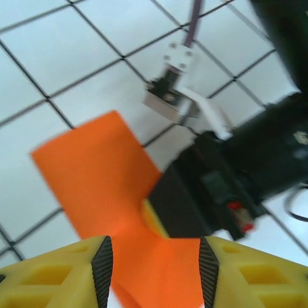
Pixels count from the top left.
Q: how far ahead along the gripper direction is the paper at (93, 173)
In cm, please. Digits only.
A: 13.6
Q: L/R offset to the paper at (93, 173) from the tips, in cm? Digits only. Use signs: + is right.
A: -5.7
